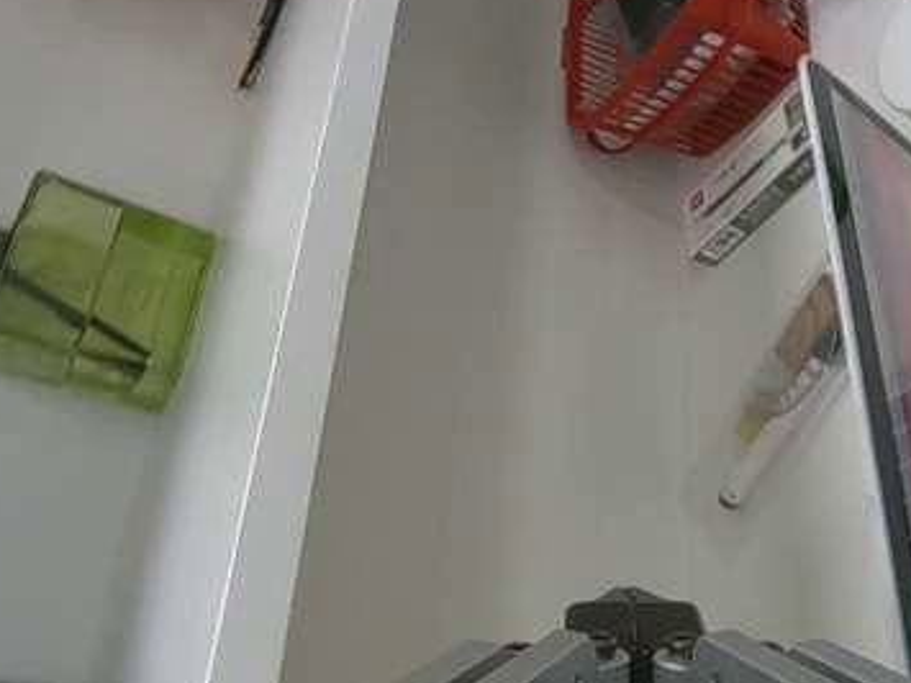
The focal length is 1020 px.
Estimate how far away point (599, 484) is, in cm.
61.2
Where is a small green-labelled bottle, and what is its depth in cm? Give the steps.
Pixel: (93, 281)
Edges: (38, 378), (88, 189)
Span in the image = sqrt((88 - 38)^2 + (378 - 189)^2) = 196 px
Real span ≈ 9.4 cm
Depth = focal length * real span / span in the image = 1020 * 9.4 / 196 = 48.9 cm
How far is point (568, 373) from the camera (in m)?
0.64
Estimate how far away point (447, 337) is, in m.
0.61
